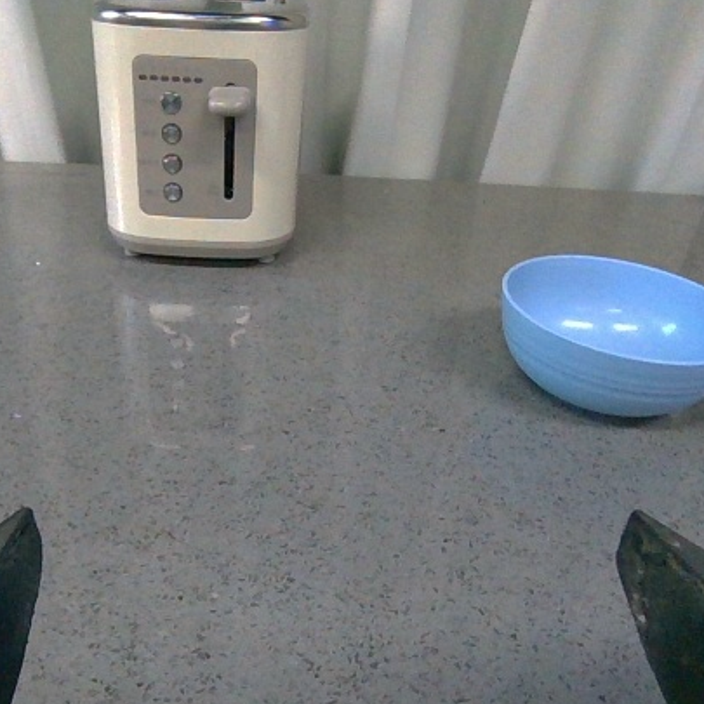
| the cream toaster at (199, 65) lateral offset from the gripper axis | 47 mm left |
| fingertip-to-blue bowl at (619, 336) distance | 401 mm |
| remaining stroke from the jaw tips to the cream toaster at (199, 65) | 423 mm |
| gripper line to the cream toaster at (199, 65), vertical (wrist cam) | 27 mm up |
